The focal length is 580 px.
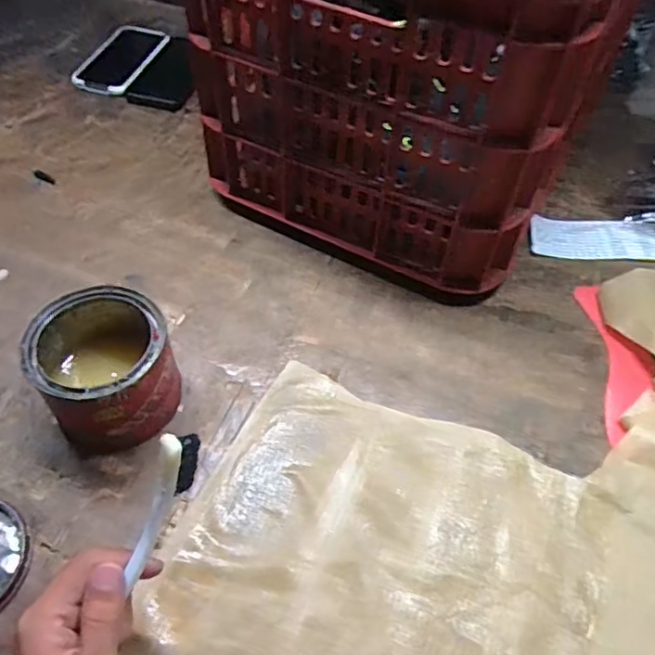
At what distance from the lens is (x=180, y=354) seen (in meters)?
0.538

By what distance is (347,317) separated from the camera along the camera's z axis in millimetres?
568

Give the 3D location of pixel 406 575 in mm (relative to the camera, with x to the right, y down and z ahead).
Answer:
(58, 181, 424)

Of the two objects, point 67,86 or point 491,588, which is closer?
point 491,588

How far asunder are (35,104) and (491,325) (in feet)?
2.005

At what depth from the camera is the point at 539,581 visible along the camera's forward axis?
424 mm

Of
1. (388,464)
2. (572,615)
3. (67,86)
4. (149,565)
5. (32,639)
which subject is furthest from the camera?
(67,86)

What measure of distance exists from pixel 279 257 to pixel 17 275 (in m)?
0.264

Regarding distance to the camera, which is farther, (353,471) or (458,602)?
(353,471)

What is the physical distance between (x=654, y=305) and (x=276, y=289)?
1.221 ft

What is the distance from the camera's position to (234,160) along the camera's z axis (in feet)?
2.018

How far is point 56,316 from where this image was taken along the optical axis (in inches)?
17.76

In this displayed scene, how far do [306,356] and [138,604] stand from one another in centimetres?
24.1

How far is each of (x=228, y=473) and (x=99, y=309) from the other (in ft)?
0.606

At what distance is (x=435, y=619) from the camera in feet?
1.332

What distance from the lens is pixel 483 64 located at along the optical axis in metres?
0.406

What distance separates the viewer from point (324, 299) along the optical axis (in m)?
0.583

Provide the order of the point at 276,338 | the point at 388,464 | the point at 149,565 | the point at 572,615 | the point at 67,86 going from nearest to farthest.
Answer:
the point at 149,565 < the point at 572,615 < the point at 388,464 < the point at 276,338 < the point at 67,86

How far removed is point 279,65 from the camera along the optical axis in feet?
1.611

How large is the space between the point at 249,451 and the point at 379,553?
13.1 cm

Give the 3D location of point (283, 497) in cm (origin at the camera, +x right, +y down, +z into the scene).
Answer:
(-3.5, 13.4, 45.9)

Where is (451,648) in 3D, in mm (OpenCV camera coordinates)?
(84, 218, 396)

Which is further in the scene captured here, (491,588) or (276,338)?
(276,338)
